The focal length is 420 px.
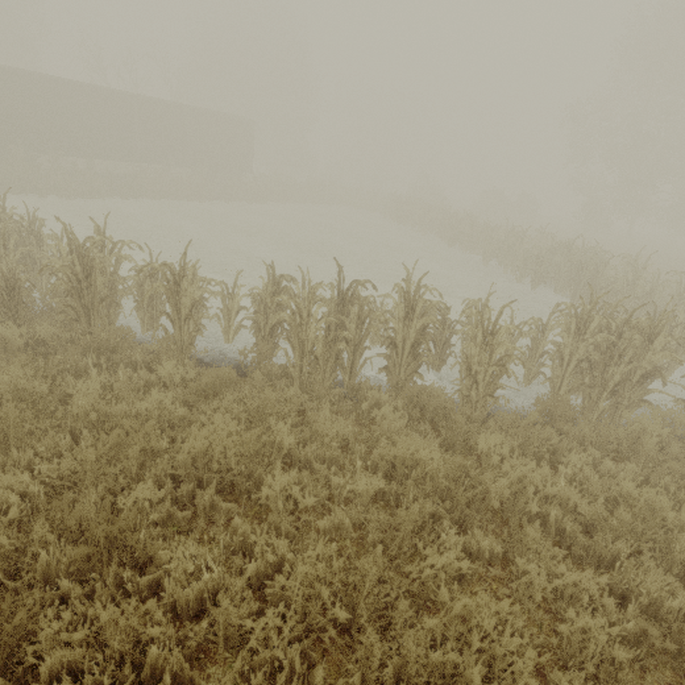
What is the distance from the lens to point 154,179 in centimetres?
2529

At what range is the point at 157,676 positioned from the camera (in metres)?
2.64

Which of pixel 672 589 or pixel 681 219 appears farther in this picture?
pixel 681 219

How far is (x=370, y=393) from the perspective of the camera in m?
6.04

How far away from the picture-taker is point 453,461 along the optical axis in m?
4.17

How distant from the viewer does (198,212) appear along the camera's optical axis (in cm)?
2565

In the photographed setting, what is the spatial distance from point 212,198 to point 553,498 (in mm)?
28770

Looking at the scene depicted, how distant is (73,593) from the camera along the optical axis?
290 centimetres

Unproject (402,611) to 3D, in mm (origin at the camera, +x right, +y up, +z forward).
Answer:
(437, -1970, 3014)

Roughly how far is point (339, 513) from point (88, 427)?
2989 mm

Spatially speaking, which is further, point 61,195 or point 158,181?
point 158,181

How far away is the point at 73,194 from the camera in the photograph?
22857 mm

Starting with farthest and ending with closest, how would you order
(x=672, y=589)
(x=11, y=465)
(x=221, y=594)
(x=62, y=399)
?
(x=62, y=399)
(x=11, y=465)
(x=672, y=589)
(x=221, y=594)

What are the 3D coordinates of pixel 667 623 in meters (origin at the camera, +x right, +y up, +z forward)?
(2.64, -2.29, 3.39)

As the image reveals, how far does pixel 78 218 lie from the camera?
19.6 m

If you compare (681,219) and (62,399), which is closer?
(62,399)

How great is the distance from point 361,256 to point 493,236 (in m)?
6.14

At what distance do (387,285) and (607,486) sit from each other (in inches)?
427

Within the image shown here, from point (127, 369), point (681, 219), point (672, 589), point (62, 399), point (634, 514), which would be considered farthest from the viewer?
point (681, 219)

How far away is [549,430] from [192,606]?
459cm
